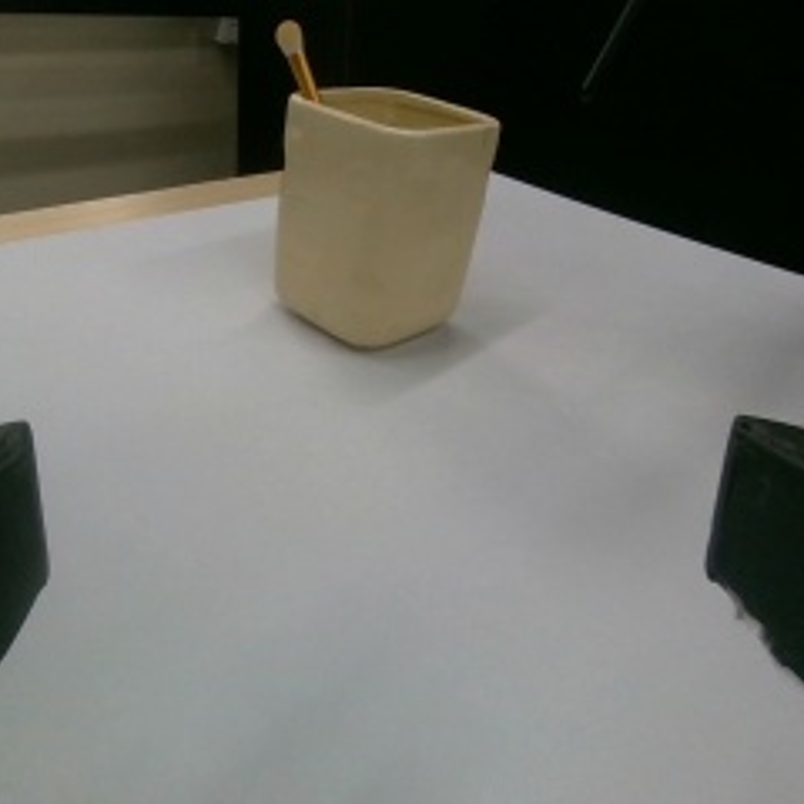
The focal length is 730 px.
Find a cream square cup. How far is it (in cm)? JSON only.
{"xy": [390, 152], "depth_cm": 31.0}
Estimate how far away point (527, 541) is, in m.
0.263
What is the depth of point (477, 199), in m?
0.355
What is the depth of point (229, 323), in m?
0.379
